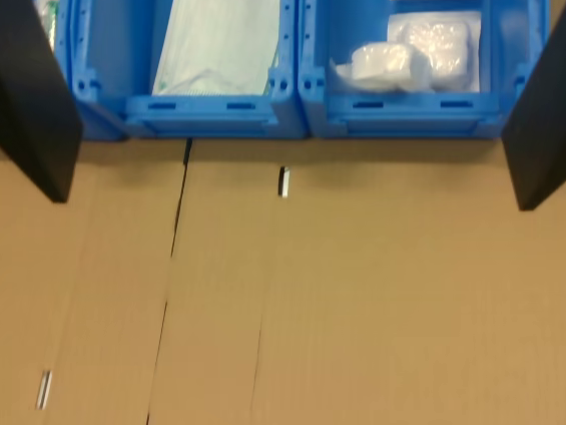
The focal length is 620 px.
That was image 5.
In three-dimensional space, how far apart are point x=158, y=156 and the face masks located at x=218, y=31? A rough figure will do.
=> Approximately 12 cm
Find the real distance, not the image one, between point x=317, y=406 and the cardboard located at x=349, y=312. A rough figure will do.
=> Approximately 7 cm
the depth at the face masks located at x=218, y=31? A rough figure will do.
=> Approximately 51 cm
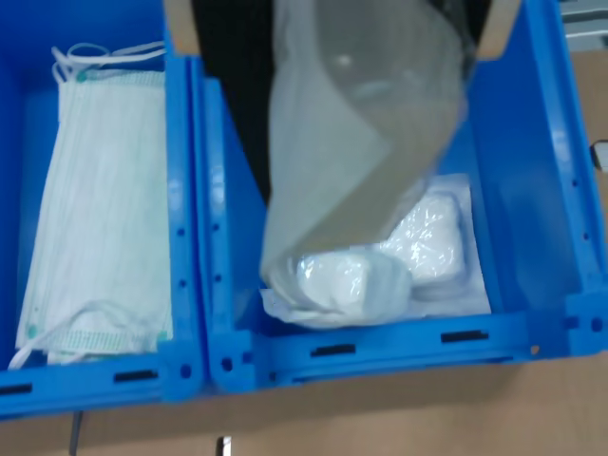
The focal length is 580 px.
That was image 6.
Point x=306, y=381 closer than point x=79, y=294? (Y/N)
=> Y
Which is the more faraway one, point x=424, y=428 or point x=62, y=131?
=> Point x=62, y=131
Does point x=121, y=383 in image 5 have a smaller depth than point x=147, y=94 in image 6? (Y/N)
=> N
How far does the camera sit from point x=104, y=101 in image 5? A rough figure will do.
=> Approximately 44 cm
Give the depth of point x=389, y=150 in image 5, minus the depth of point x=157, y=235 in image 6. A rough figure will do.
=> 15 cm
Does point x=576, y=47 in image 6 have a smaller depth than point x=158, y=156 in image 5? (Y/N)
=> Y
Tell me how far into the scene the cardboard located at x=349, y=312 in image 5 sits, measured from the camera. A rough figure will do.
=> Approximately 45 cm
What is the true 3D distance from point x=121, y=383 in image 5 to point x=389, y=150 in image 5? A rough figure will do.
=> Approximately 27 cm
